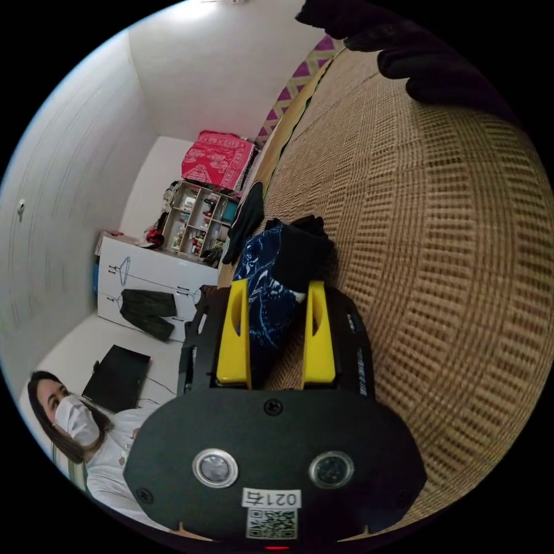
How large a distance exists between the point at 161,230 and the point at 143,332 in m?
1.71

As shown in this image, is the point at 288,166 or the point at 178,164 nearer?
the point at 288,166

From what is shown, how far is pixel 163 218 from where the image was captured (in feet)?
7.33

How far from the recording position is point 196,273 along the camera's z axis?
7.163 ft

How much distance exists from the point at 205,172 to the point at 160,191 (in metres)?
1.02

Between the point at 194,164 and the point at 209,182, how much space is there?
436 mm

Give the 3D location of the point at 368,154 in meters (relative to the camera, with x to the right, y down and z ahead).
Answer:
(0.103, -0.147, 0.137)

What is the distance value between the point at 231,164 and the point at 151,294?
7.446 ft

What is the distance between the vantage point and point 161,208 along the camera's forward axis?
226.9 centimetres

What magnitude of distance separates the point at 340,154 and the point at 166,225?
290.7 cm

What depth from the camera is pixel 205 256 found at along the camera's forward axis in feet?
7.36

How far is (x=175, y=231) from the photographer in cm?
244.2

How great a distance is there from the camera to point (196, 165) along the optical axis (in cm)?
195.6

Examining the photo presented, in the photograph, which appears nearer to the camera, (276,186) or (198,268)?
(276,186)

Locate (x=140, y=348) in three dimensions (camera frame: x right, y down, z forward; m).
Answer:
(-1.960, 0.936, 1.702)

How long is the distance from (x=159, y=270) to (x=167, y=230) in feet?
2.60

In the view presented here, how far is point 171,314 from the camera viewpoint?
7.004 ft

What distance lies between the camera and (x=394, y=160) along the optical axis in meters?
0.10

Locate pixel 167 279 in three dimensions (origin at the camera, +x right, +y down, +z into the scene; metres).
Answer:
(-1.616, -0.043, 2.042)

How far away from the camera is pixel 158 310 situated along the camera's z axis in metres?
2.03

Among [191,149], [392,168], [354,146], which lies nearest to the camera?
[392,168]

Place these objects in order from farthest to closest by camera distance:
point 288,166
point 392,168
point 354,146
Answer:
point 288,166, point 354,146, point 392,168

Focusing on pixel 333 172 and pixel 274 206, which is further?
pixel 274 206
